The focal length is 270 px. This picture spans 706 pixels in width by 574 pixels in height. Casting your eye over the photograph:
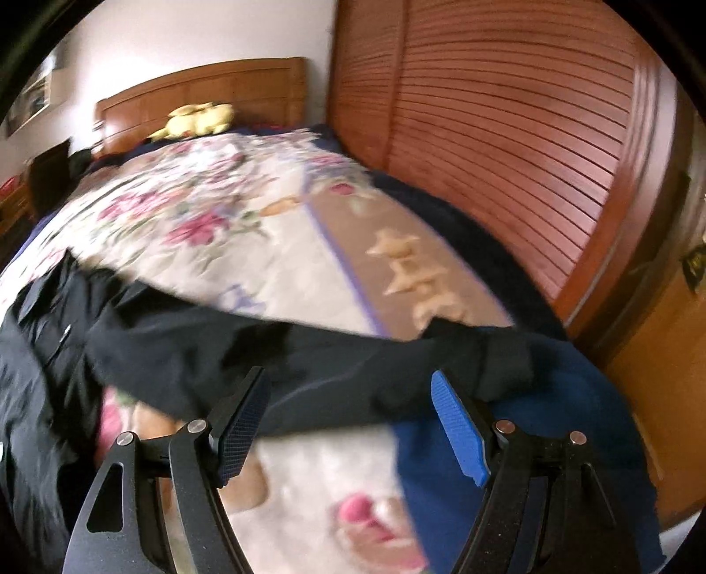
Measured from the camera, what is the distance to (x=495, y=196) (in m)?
0.382

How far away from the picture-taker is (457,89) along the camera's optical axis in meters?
0.374

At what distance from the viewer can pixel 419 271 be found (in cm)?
29.0

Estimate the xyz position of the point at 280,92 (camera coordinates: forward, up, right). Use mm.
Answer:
(1182, 1179, -393)

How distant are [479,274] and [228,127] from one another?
1.363 metres

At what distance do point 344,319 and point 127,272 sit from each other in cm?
34.9

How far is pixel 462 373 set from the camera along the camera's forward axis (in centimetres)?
17.6

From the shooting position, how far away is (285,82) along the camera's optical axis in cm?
115.5

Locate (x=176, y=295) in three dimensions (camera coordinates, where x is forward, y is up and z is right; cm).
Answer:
(26.4, 0.6, -19.5)

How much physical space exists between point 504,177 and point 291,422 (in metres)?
0.438

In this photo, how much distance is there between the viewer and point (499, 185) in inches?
14.39

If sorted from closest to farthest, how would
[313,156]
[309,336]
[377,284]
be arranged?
1. [309,336]
2. [377,284]
3. [313,156]

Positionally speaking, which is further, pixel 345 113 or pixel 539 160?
pixel 345 113

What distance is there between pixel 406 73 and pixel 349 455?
2.516 feet

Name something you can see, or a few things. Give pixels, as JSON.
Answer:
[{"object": "dark blue cloth", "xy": [555, 397]}]

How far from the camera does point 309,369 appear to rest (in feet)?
0.695

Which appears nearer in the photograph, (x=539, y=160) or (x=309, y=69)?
(x=539, y=160)

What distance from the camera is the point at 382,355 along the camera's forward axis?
198 mm
